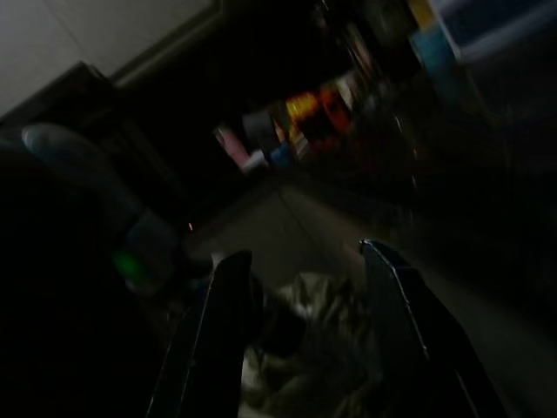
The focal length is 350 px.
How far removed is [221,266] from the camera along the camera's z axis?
9.9 cm

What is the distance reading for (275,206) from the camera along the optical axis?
93.6cm

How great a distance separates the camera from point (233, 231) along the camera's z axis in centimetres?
94.4

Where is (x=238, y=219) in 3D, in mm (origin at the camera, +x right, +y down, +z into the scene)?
(-110, 42, 954)

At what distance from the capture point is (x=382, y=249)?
0.10 m

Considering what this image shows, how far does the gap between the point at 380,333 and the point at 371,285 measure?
0.060 feet

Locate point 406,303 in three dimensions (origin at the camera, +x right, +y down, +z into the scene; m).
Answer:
(0.028, 0.022, 0.077)

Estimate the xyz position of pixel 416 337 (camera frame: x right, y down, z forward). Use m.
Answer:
(0.027, 0.026, 0.070)

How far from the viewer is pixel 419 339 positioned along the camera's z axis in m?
0.07

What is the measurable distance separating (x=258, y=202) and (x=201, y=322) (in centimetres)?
89.2

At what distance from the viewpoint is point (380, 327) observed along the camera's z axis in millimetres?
88

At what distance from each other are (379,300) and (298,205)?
27.38 inches

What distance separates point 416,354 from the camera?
0.07 metres

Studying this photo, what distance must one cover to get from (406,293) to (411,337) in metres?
0.01

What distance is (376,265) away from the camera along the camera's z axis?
10.1 cm

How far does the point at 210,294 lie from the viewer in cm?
8.4
